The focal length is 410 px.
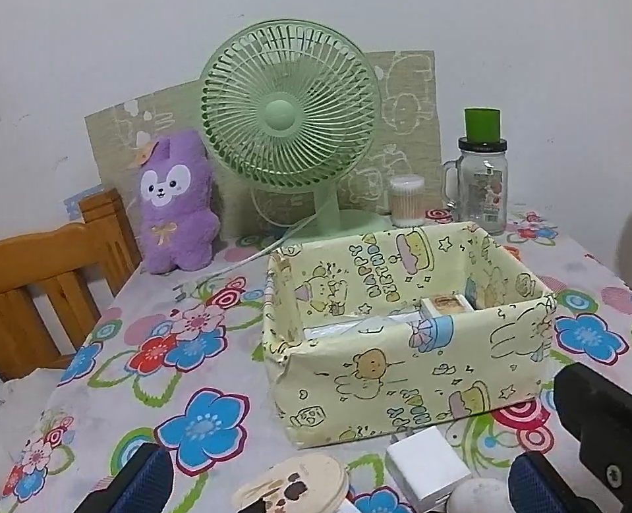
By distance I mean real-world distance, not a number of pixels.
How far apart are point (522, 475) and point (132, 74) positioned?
2.384 ft

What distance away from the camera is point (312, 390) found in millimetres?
245

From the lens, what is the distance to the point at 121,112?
616 millimetres

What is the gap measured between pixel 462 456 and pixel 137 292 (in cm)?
51.5

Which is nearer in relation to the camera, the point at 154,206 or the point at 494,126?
the point at 494,126

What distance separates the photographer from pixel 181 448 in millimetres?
292

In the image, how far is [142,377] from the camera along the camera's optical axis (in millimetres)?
387

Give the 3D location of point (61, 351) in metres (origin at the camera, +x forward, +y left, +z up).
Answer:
(0.791, 0.596, -0.192)

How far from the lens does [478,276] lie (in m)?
0.350

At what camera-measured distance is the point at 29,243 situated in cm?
65.6

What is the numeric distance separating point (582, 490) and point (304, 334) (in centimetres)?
28.2

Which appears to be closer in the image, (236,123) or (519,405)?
(519,405)

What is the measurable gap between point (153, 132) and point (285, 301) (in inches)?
18.38

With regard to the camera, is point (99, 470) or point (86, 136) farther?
point (86, 136)

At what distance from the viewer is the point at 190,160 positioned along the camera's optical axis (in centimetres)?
60.3

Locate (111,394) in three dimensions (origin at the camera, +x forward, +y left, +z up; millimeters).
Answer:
(368, 217, -134)

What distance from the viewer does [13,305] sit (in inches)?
27.91

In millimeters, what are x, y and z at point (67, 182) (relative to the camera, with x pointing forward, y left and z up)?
(654, 464, 160)

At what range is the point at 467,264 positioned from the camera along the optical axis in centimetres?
37.5

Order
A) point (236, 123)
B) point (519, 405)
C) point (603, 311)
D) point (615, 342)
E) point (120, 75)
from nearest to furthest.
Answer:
point (519, 405) → point (615, 342) → point (603, 311) → point (236, 123) → point (120, 75)

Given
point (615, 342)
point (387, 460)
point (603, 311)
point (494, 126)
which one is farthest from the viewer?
point (494, 126)

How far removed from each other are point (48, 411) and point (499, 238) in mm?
637

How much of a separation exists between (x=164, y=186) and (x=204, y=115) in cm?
17.1
